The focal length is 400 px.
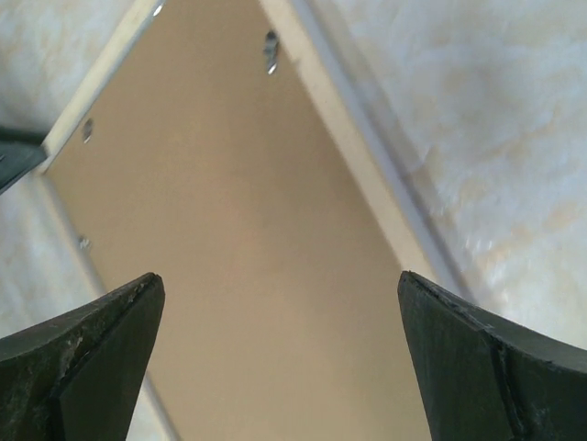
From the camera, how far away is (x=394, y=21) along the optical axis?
0.202 metres

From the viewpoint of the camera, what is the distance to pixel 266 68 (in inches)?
9.67

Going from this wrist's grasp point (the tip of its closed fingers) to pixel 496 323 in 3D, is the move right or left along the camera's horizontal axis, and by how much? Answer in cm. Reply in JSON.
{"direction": "right", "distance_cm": 5.4}

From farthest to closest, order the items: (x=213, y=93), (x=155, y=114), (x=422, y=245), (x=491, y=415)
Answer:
(x=155, y=114) > (x=213, y=93) > (x=422, y=245) > (x=491, y=415)

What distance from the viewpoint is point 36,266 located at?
0.502 meters

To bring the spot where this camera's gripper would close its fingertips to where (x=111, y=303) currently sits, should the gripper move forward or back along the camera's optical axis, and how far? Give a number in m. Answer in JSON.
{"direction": "back", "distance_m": 0.043}

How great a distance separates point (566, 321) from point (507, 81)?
11.9 cm

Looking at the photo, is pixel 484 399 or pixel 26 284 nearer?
pixel 484 399

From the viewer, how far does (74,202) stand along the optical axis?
0.390 m

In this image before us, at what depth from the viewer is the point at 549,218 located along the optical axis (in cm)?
18.7

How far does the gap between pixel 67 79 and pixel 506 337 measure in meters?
0.414

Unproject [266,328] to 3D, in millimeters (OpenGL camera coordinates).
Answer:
(-20, -81, -298)

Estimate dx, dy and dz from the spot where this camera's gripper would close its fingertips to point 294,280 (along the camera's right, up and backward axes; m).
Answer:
(0.006, -0.020, -0.126)

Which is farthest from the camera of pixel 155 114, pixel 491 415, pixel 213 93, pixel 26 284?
pixel 26 284

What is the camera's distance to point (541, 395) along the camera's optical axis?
0.217ft

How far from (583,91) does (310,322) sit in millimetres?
200

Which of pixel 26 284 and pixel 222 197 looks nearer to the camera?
pixel 222 197

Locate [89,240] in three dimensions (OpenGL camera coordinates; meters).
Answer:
(-0.205, -0.020, -0.395)

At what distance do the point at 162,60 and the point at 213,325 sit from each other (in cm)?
21.0

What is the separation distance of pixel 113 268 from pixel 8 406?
0.345 metres

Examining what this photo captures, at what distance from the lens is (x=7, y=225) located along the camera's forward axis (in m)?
0.517

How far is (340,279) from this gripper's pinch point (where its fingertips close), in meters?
0.112

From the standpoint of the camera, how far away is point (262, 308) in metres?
0.296

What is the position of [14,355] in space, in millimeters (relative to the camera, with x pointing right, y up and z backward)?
(-51, -25, -72)

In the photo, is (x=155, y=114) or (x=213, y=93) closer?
(x=213, y=93)

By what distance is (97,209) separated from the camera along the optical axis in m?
0.374

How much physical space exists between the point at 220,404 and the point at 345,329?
163 mm
